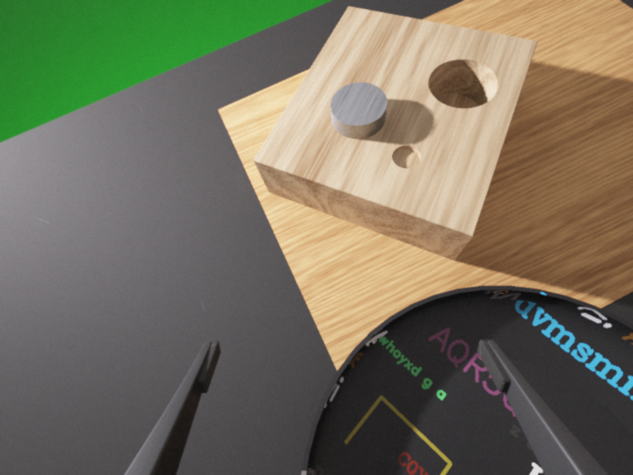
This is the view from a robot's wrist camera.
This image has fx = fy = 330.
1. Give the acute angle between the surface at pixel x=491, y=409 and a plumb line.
90°
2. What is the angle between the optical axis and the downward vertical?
24°
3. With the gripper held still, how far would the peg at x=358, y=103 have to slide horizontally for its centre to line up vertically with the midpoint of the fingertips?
6 inches
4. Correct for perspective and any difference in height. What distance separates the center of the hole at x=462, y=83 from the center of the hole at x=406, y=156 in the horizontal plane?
3 inches
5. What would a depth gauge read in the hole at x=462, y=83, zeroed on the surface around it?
1 inch
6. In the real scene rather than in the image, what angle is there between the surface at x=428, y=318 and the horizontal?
30°
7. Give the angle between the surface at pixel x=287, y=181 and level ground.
90°
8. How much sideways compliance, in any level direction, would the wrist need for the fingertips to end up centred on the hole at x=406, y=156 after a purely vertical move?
5 inches
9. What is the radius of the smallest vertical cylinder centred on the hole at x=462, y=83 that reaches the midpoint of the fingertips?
7 inches
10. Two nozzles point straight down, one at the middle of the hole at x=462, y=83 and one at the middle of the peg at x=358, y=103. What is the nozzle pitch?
3 inches
